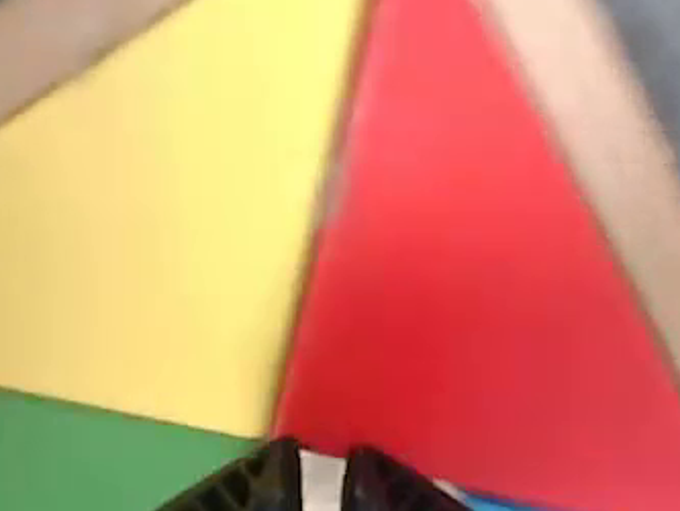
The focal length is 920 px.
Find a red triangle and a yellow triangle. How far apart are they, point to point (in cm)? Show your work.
Red triangle: pixel (476, 342), depth ≈ 11.6 cm
Yellow triangle: pixel (103, 254), depth ≈ 11.0 cm
Gap across the image ≈ 4.6 cm
Depth gap = 11.6 - 11.0 = 0.6 cm
Straight-line distance = √(gap across the image² + depth gap²) = √(4.6² + 0.6²) = 4.6 cm
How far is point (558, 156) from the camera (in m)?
0.105
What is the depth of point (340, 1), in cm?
9.8
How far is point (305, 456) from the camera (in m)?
0.124
